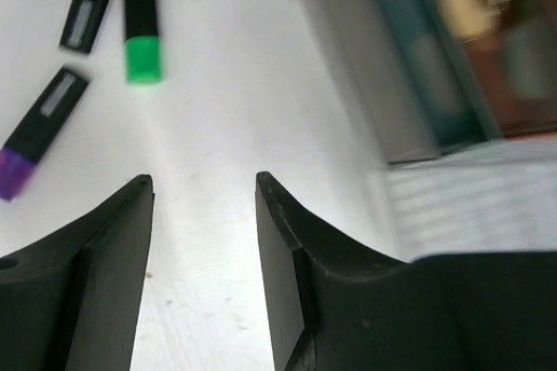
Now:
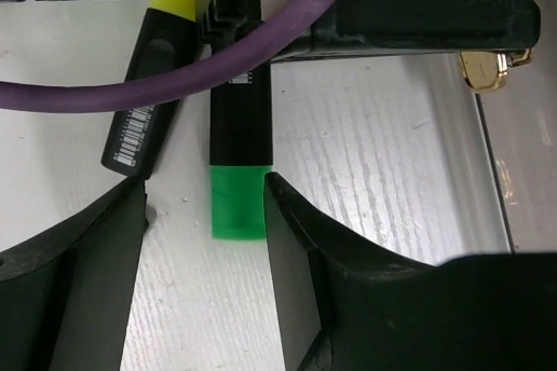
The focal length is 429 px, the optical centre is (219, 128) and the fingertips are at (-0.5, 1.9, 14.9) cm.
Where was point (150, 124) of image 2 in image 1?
[90, 19]
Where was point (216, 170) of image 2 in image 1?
[128, 43]
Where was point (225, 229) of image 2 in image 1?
[133, 76]
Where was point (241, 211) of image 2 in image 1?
[143, 62]
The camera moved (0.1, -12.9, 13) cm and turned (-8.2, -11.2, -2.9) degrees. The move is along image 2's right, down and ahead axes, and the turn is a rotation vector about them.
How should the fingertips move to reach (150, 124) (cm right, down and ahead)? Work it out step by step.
Same point in image 1: (90, 19)
Lens distortion: small
Without the rotation = (90, 19) rotated by (8.2, 11.2, 2.9) degrees = (181, -48)
Shift in y = -48 - 124 = -172 px
Pixels from centre = -48 - 128 = -176 px
Depth = (focal length * move down - pixels from centre * move ahead) / shift = (429 * (-12.9) - (-176) * 13) / (-172) = (-5534.1 - (-2288)) / (-172) = -3246.1 / (-172) = 18.9 cm
Right of the camera = (x - centre x) * depth / focal length = (150 - 219) * 18.9 / 429 = -3.0 cm
Down from the camera = (y - centre y) * depth / focal length = (124 - 128) * 18.9 / 429 = -0.2 cm
Offset = (right, down, depth) - fingertips = (-3.0, -0.2, 18.9) - (-0.5, 1.9, 14.9) = (-2.5, -2.1, 4.0) cm
Between the fingers? no
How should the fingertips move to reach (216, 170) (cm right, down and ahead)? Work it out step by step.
Same point in image 1: (128, 43)
Lens distortion: small
Without the rotation = (128, 43) rotated by (8.2, 11.2, 2.9) degrees = (217, -23)
Shift in y = -23 - 170 = -193 px
Pixels from centre = -23 - 128 = -151 px
Depth = (focal length * move down - pixels from centre * move ahead) / shift = (429 * (-12.9) - (-151) * 13) / (-193) = (-5534.1 - (-1963)) / (-193) = -3571.1 / (-193) = 18.5 cm
Right of the camera = (x - centre x) * depth / focal length = (216 - 219) * 18.5 / 429 = -0.1 cm
Down from the camera = (y - centre y) * depth / focal length = (170 - 128) * 18.5 / 429 = 1.8 cm
Offset = (right, down, depth) - fingertips = (-0.1, 1.8, 18.5) - (-0.5, 1.9, 14.9) = (0.4, -0.1, 3.6) cm
Between the fingers? no
